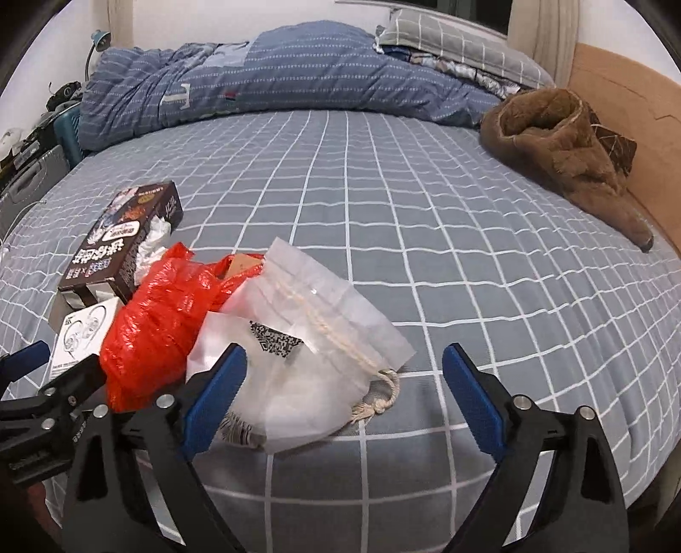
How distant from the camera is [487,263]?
0.741ft

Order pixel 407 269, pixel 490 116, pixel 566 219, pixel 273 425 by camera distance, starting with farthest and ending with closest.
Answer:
pixel 490 116, pixel 566 219, pixel 407 269, pixel 273 425

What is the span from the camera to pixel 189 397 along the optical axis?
6.6cm

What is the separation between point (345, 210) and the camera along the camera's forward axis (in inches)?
10.53

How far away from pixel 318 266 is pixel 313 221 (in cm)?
11.9

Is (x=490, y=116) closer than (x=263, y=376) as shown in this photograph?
No

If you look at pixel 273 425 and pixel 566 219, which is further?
pixel 566 219

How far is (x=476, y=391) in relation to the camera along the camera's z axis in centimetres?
7.5

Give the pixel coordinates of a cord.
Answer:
(395, 386)

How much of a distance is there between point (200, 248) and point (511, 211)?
14.88 inches

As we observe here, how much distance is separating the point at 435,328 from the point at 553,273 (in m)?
0.17

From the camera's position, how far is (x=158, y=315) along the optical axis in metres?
0.11

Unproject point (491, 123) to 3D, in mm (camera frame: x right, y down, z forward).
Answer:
(322, -342, 445)

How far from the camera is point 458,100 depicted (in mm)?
594

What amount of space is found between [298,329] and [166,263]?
0.303 ft

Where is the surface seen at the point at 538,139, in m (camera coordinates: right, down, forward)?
(0.373, -0.269, 0.354)

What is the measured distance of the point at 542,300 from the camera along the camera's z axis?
195 mm

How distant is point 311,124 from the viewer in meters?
0.54
